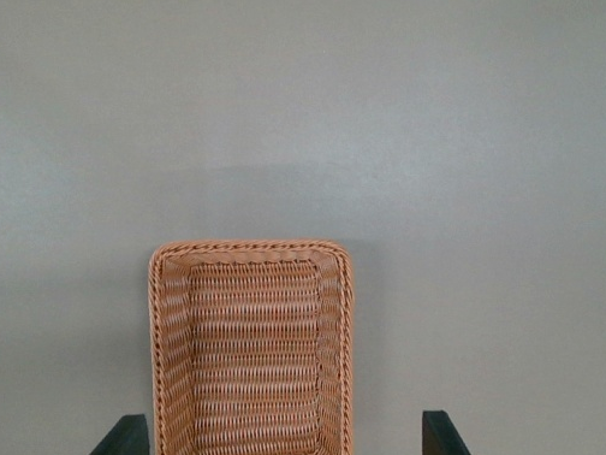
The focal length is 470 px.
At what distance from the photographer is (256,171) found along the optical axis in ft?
2.01

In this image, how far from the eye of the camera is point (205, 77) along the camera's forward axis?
0.61 m

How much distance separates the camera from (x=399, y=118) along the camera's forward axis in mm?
612

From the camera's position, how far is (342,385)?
570 mm

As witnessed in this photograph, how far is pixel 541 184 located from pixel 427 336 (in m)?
0.26

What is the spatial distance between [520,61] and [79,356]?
702 millimetres

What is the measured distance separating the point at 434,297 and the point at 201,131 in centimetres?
37.9

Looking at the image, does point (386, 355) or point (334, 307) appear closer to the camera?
point (334, 307)

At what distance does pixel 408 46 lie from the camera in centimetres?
60.8

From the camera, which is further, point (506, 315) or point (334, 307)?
point (506, 315)

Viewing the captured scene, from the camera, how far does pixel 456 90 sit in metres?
0.61

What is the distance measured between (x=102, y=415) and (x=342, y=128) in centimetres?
50.2

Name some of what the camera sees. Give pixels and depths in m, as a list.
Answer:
- basket [250, 371]: 0.624 m

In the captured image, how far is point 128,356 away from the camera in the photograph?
0.62 metres

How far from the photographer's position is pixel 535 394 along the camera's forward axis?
633mm

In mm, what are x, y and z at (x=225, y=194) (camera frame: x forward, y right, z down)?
(613, -101, -43)

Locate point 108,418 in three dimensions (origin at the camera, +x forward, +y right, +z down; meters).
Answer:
(0.623, -0.264, 0.259)
